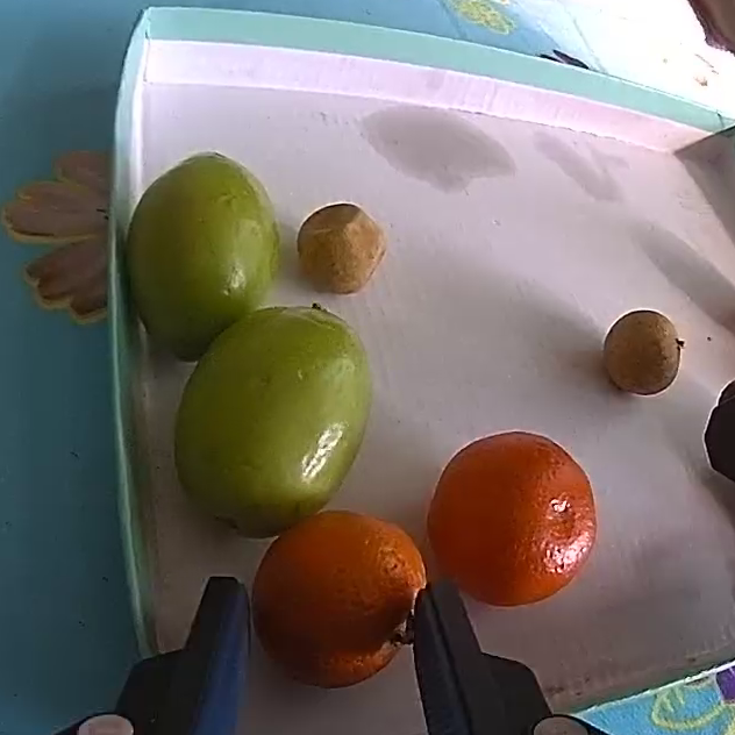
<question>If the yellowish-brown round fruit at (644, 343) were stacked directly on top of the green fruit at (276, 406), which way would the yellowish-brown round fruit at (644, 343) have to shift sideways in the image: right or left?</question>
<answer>left</answer>
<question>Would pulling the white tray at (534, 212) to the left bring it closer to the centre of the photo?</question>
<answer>yes</answer>
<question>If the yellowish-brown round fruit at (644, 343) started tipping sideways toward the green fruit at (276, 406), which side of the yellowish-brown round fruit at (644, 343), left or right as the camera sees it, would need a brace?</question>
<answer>left</answer>
